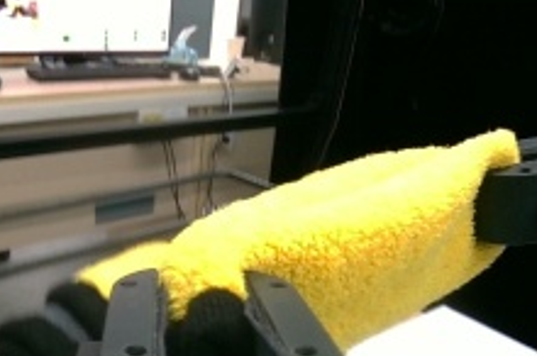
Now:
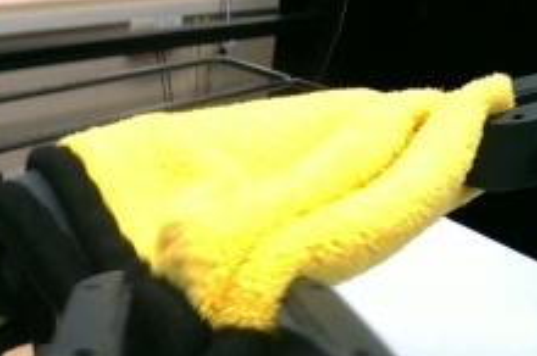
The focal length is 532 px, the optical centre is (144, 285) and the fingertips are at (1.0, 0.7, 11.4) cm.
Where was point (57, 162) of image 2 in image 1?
[73, 293]
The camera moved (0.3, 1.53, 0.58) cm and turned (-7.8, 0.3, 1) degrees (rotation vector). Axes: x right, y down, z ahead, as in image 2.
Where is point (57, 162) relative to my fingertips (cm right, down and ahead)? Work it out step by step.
Match in image 1: (73, 293)
Lens distortion: small
Without the rotation = (73, 293) rotated by (7.8, -0.3, -1) degrees = (69, 222)
Parallax in y = 222 − 162 = 60 px
Pixels from centre = 222 − 285 = -63 px
Depth = (focal length × move down − pixels from centre × move ahead) / parallax = (532 × 1.53 − (-63) × 0.58) / 60 = (813.96 − (-36.54)) / 60 = 850.5 / 60 = 14.2 cm
Right of the camera = (x − centre x) × depth / focal length = (57 − 144) × 14.2 / 532 = -2.3 cm
Down from the camera = (y − centre y) × depth / focal length = (162 − 285) × 14.2 / 532 = -3.3 cm
From the fingertips = (right, down, depth) − fingertips = (-2.3, -3.3, 14.2) − (1.0, 0.7, 11.4) = (-3.3, -4.0, 2.8) cm
Would the fingertips close on that exact spot? no
